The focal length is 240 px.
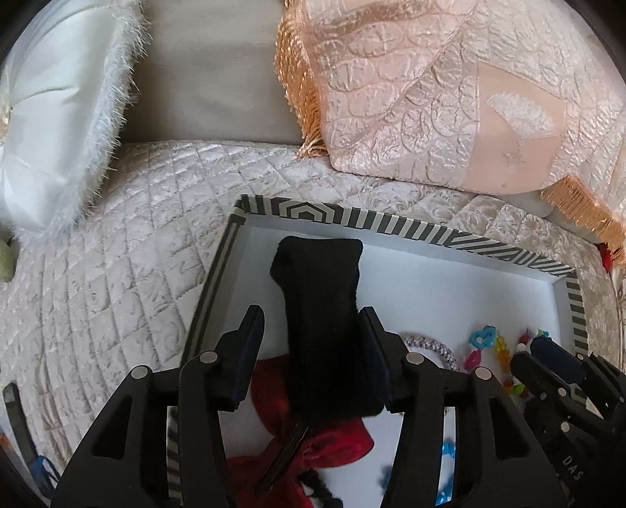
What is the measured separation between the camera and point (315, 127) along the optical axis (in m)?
0.21

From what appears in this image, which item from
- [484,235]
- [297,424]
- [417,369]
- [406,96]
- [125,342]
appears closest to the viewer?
[417,369]

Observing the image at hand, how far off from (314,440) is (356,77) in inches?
9.45

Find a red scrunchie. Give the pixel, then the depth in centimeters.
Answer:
(333, 442), 9.7 centimeters

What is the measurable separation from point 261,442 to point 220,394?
0.08m

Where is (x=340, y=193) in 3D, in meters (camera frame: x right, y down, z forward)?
(0.027, -0.056, 0.208)

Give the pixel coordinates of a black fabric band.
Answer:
[321,293]

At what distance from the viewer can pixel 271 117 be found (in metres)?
0.23

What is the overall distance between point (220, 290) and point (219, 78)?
0.23m

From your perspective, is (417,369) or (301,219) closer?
(417,369)

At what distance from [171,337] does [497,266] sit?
26.1cm

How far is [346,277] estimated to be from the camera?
0.409ft

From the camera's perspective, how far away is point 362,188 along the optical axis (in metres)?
0.21

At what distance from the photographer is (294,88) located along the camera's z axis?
16.2 cm

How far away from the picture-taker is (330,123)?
18.7 centimetres

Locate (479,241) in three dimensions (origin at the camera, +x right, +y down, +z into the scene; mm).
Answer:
(122, -11, 142)

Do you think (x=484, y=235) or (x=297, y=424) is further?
(x=484, y=235)

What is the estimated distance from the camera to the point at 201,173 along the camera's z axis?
0.22 m

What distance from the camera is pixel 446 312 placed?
14.9 cm
